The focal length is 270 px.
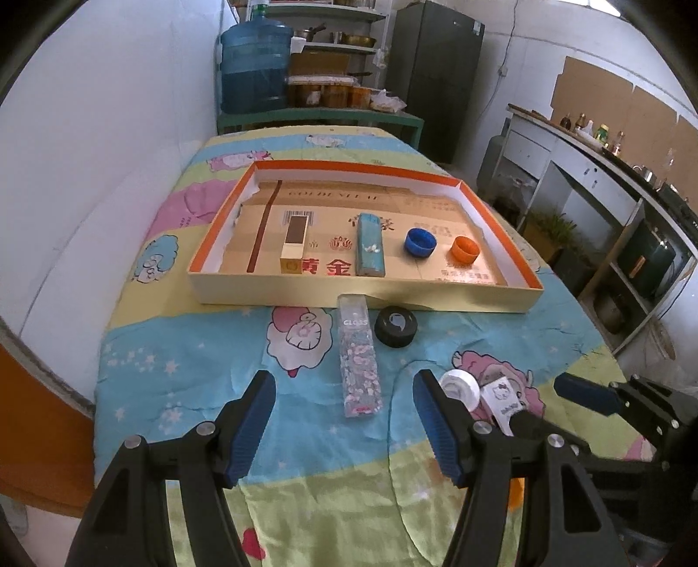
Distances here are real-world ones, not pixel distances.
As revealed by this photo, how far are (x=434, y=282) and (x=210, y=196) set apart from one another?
294mm

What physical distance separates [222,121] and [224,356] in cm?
93.5

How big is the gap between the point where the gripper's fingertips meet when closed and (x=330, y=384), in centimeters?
3.3

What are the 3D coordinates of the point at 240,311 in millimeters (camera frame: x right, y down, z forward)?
(-77, 5, 187)

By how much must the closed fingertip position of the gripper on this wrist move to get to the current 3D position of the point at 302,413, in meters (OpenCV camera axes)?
(-0.024, 0.028, 0.015)

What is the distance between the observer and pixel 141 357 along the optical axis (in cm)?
15.0

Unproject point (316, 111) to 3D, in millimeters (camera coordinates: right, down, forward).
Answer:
(-101, -697, 782)

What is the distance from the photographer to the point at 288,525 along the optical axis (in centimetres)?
10.1

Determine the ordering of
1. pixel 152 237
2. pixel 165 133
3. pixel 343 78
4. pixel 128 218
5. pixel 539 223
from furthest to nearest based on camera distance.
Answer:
pixel 539 223
pixel 343 78
pixel 165 133
pixel 152 237
pixel 128 218

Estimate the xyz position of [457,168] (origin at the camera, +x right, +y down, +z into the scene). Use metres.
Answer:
(1.022, -1.243, 2.057)

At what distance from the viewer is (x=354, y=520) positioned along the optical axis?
10.7 centimetres

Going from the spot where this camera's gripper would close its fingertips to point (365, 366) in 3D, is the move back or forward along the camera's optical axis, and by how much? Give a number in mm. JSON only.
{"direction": "forward", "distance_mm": 22}

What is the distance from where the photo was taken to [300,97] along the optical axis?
78.6 cm

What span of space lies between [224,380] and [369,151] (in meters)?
0.492

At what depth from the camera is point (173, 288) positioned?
194 millimetres

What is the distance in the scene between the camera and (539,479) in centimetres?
5.0

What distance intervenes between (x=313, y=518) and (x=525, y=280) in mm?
266

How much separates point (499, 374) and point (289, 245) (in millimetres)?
195

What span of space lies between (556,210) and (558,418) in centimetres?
151.1

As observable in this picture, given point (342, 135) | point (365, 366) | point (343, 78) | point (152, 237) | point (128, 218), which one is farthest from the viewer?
point (343, 78)

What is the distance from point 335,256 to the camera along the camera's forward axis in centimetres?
23.6

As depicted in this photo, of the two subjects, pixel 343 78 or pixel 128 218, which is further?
pixel 343 78

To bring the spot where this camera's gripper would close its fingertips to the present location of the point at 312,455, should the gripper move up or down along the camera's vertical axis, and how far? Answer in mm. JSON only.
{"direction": "down", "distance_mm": 48}

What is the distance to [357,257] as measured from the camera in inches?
8.93

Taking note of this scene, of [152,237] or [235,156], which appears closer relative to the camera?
[152,237]

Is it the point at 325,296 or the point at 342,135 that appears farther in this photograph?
the point at 342,135

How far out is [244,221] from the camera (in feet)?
0.836
